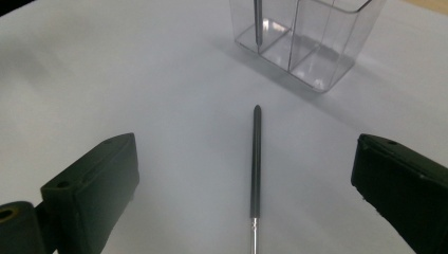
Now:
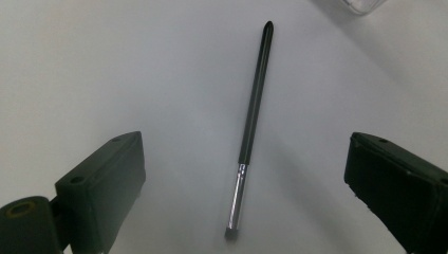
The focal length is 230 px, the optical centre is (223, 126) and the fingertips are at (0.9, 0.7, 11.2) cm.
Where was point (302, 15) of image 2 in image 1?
[280, 97]
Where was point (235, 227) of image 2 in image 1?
out of view
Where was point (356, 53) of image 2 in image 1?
[327, 118]
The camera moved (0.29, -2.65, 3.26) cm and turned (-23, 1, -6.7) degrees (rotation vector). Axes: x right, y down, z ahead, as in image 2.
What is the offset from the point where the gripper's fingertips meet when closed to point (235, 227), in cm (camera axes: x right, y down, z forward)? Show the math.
Match in image 1: out of view, so can't triangulate
Depth ~ 14.5 cm
Right of the camera = (x - centre x) * depth / focal length = (235 - 223) * 14.5 / 230 = 0.8 cm
Down from the camera = (y - centre y) * depth / focal length = (227 - 126) * 14.5 / 230 = 6.4 cm
From the fingertips = (right, down, depth) - fingertips = (0.8, 6.4, 14.5) - (0.9, 0.7, 11.2) = (-0.1, 5.7, 3.3) cm
Between the fingers? no
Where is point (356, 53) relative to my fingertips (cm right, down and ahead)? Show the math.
Match in image 1: (327, 118)
Lens distortion: small
With the camera's turn undone = (327, 118) rotated by (23, -1, 6.7) degrees = (337, 33)
Disparity in y = 33 - 53 = -20 px
Pixels from centre = 33 - 126 = -93 px
Depth = (focal length * move down - pixels from centre * move ahead) / disparity = (230 * (-2.65) - (-93) * 3.26) / (-20) = (-609.5 - (-303.18)) / (-20) = -306.32 / (-20) = 15.3 cm
Right of the camera = (x - centre x) * depth / focal length = (356 - 223) * 15.3 / 230 = 8.8 cm
Down from the camera = (y - centre y) * depth / focal length = (53 - 126) * 15.3 / 230 = -4.9 cm
From the fingertips = (right, down, depth) - fingertips = (8.8, -4.9, 15.3) - (0.9, 0.7, 11.2) = (7.9, -5.6, 4.1) cm
Between the fingers? no
